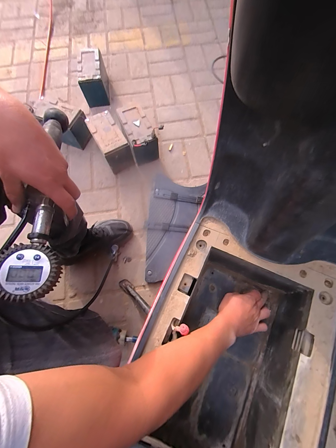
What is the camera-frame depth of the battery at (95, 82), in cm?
87.4
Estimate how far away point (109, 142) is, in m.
0.708
